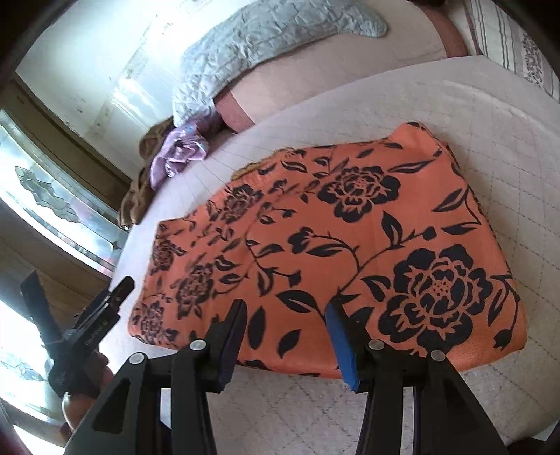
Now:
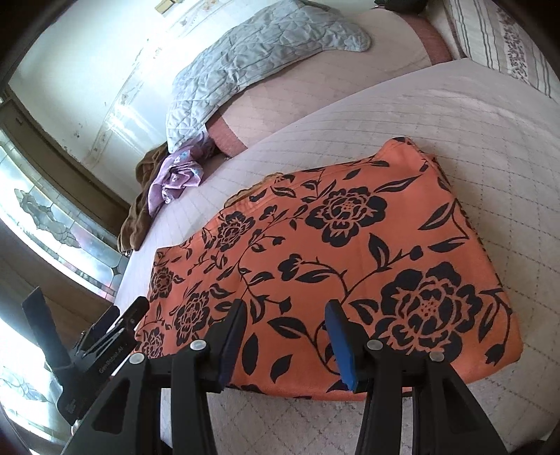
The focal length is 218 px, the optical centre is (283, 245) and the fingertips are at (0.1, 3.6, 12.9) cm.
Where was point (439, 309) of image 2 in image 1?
[451, 290]
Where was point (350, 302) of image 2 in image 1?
[362, 278]
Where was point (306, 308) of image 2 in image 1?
[317, 282]
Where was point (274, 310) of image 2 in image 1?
[283, 283]
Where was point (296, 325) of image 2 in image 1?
[306, 299]
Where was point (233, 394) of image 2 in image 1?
[235, 371]
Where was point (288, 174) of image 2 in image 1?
[299, 150]
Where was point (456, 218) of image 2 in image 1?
[469, 204]
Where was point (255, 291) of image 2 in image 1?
[263, 263]
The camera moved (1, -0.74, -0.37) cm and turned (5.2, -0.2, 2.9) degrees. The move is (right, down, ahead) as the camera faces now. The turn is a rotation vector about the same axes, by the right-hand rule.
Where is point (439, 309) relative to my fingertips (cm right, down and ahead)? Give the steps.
Match in image 1: (451, 290)
Lens distortion: too large to triangulate
Depth: about 10.1 cm
Right of the camera: about 9.3 cm
Down from the camera: about 3.8 cm
From the fingertips = (right, down, depth) - fingertips = (9.3, 3.8, 10.1) - (0.1, 3.6, 12.9) = (9.2, 0.2, -2.8) cm
Would the fingertips close on that exact spot? no
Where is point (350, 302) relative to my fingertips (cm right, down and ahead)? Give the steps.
Match in image 1: (362, 278)
Lens distortion: too large to triangulate
Depth: about 14.4 cm
Right of the camera: about 4.7 cm
Down from the camera: about 4.0 cm
From the fingertips = (right, down, depth) - fingertips = (4.7, 4.0, 14.4) - (0.1, 3.6, 12.9) = (4.6, 0.4, 1.5) cm
Would the fingertips close on that exact spot? maybe
